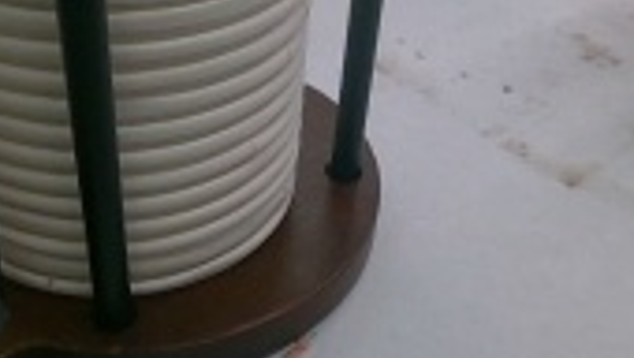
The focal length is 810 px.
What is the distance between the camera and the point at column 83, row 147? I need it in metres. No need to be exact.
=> 0.12 metres.
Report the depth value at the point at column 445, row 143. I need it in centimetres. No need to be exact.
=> 22 centimetres.
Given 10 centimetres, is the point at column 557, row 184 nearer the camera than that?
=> No.
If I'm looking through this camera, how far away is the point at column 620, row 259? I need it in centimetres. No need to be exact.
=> 19 centimetres.
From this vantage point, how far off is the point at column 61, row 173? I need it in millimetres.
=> 134 millimetres.
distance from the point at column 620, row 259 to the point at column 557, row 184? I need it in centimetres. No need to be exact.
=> 3 centimetres.
